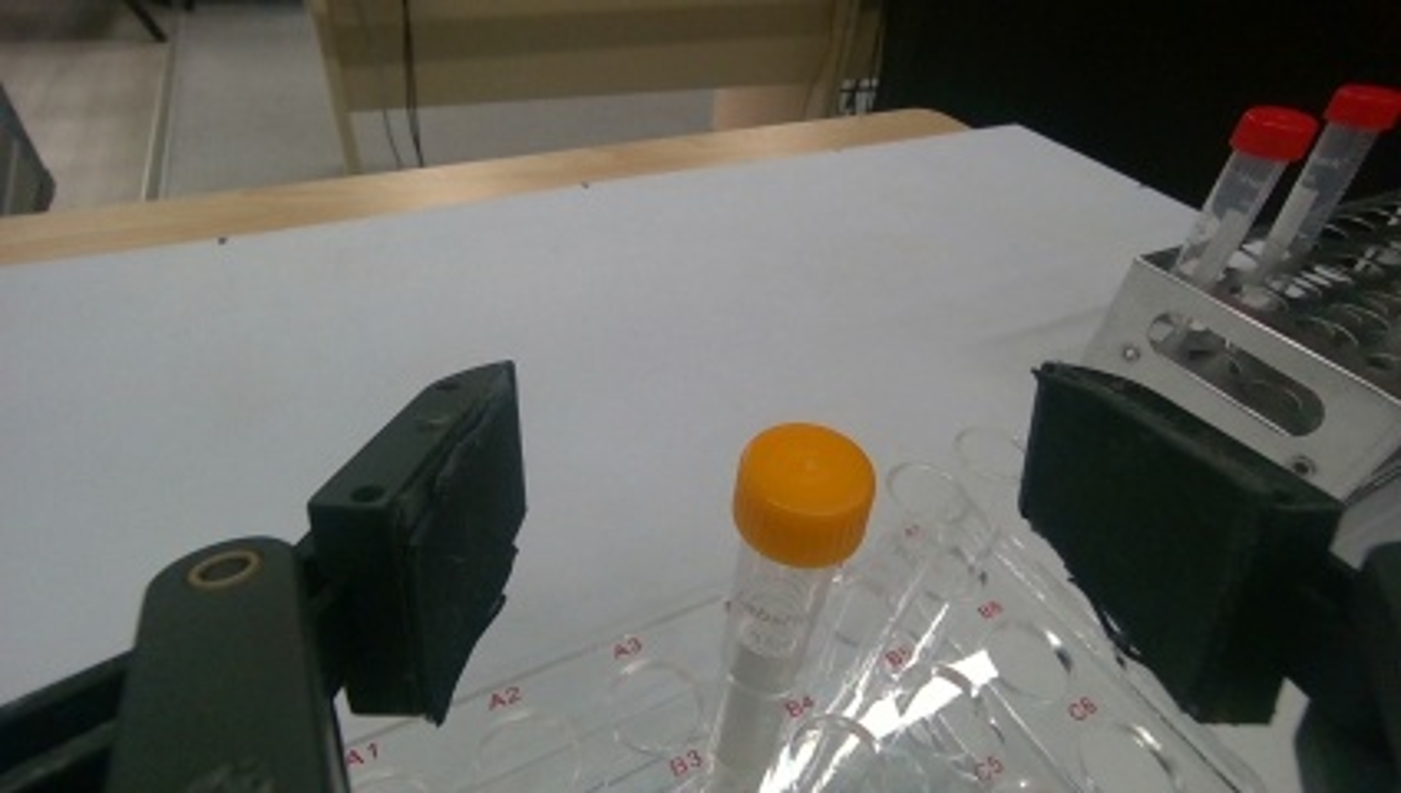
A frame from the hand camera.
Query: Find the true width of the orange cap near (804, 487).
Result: 2.0 centimeters
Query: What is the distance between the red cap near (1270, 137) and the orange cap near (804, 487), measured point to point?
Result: 23.8 centimeters
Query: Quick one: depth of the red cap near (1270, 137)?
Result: 23.6 centimeters
